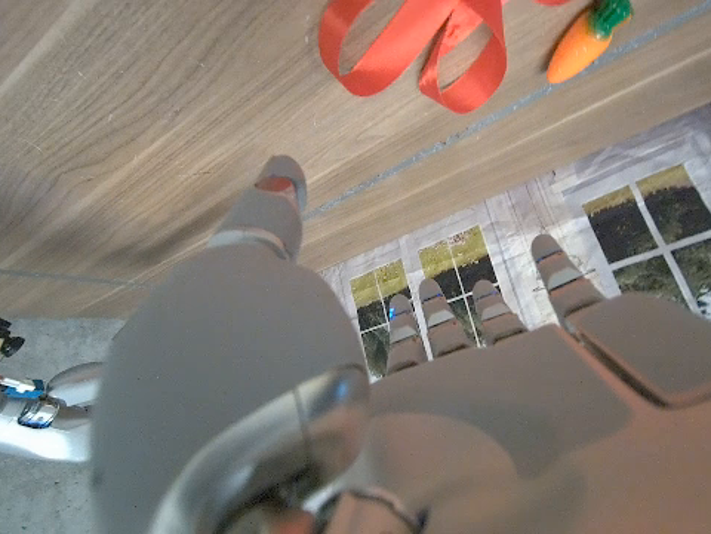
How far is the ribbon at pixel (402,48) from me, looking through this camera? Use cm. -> Approx. 31.2 cm.
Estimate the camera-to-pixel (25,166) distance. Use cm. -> Approx. 38.3 cm.
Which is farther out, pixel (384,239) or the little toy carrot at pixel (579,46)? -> Pixel (384,239).
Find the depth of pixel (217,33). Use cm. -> Approx. 28.7 cm.
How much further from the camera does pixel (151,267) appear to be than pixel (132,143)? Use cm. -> Approx. 28.2 cm.
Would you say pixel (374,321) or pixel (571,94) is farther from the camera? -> Pixel (374,321).
